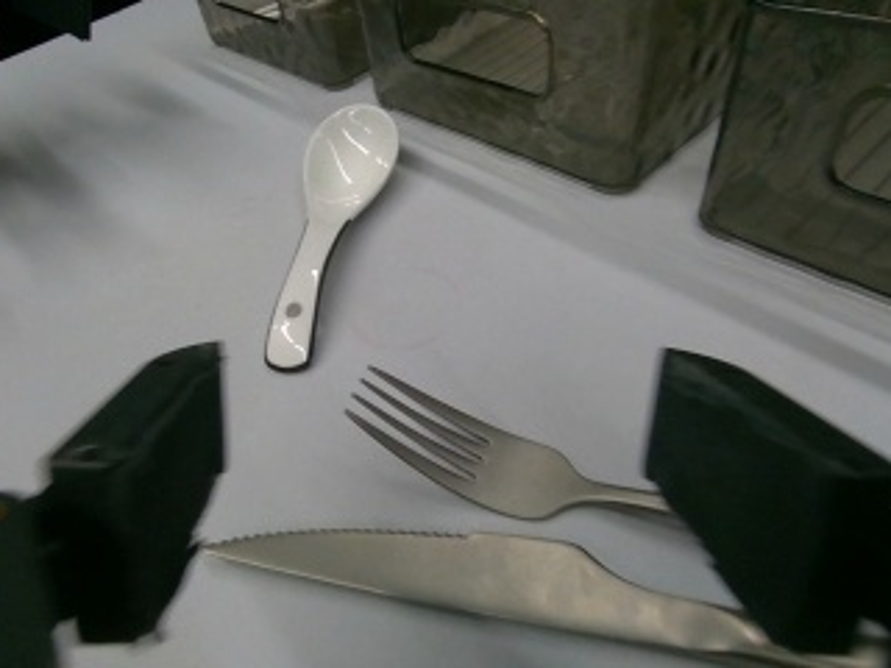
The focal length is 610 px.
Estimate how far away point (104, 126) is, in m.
0.370
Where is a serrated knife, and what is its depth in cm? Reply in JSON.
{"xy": [530, 580], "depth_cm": 14.3}
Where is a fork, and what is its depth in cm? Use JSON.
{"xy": [508, 471], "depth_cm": 16.3}
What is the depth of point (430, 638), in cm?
14.0
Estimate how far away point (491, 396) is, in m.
0.181
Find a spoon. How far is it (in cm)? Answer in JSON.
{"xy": [352, 146], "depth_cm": 26.3}
